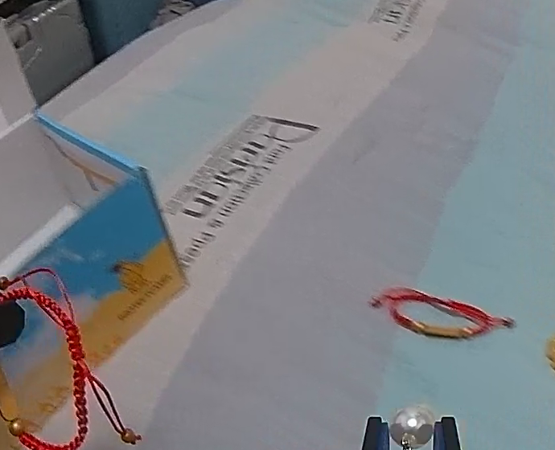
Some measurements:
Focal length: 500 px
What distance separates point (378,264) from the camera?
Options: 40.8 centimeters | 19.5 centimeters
40.8 centimeters
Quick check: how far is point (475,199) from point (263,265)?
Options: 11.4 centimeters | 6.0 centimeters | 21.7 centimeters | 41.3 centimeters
21.7 centimeters
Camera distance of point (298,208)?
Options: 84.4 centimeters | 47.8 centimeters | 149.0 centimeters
47.8 centimeters
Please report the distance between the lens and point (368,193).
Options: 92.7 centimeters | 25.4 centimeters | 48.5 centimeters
48.5 centimeters
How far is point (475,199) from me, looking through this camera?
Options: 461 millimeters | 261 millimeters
461 millimeters
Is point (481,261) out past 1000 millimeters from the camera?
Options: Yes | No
No
